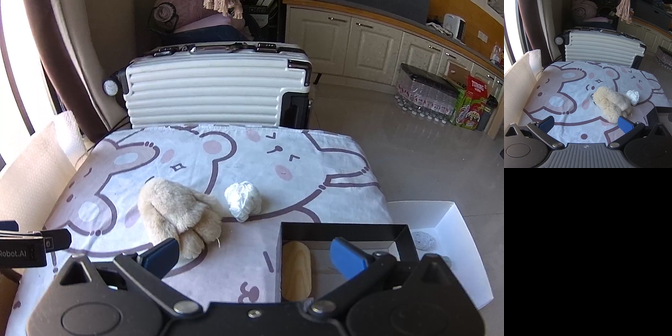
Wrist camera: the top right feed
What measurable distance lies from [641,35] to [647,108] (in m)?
1.187

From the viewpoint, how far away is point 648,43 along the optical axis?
1.171 metres

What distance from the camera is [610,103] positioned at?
0.996ft

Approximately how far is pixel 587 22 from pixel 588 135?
26.80 inches

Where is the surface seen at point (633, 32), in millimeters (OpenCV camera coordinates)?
(609, -715, 1107)

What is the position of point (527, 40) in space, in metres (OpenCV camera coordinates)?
(-0.339, -0.260, 0.455)

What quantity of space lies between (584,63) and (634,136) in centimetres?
51.4

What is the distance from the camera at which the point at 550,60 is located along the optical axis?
1.827ft

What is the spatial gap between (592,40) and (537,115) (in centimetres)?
43.2

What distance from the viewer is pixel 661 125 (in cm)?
7.4

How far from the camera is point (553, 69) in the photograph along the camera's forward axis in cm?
51.4

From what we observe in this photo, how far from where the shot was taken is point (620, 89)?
0.441 metres

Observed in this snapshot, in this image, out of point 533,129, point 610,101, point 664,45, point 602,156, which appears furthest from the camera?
point 664,45

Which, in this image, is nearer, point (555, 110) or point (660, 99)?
point (555, 110)

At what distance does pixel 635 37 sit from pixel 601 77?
416mm

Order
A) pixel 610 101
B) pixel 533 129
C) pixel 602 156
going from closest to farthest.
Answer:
1. pixel 602 156
2. pixel 533 129
3. pixel 610 101

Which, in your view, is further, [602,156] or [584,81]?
[584,81]

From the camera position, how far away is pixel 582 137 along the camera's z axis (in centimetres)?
27.6

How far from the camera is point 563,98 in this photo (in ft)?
1.250

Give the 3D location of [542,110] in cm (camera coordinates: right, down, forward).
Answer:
(-17.5, 9.4, 33.8)

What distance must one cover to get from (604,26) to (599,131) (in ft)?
2.114

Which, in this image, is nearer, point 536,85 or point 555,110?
point 555,110

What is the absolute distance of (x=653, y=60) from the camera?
47.71 inches
